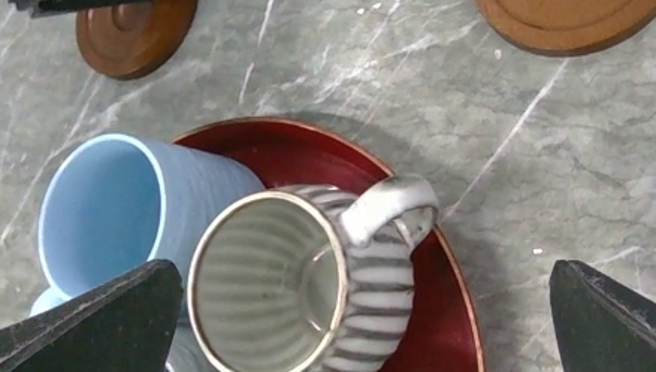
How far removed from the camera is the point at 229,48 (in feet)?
1.445

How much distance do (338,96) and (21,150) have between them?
0.931 feet

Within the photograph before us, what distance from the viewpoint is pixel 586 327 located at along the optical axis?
119 millimetres

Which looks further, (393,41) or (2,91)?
(2,91)

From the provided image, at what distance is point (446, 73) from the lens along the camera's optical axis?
0.356 meters

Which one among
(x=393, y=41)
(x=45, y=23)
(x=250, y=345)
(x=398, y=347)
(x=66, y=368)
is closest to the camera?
(x=66, y=368)

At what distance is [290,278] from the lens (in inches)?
13.67

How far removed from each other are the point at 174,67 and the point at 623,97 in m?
0.299

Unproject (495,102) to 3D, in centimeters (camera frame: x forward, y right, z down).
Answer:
(33.8, 8.9, -4.4)

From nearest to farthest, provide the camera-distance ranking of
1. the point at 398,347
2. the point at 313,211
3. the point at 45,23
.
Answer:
1. the point at 313,211
2. the point at 398,347
3. the point at 45,23

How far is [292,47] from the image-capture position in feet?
1.358

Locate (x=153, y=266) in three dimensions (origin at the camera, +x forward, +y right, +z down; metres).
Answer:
(0.141, -0.037, 0.017)

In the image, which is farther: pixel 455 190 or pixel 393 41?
pixel 393 41

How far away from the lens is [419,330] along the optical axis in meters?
0.331

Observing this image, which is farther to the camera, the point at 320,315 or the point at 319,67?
the point at 319,67

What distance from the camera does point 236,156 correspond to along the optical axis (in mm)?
410

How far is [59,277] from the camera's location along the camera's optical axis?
348mm

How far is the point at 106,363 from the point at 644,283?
24.9 centimetres

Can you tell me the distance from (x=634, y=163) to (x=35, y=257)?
418mm

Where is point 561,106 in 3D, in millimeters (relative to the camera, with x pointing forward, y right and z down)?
(319, 118, -40)

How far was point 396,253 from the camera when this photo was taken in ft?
0.973

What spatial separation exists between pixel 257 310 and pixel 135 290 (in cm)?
20.4

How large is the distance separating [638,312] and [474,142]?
244 mm
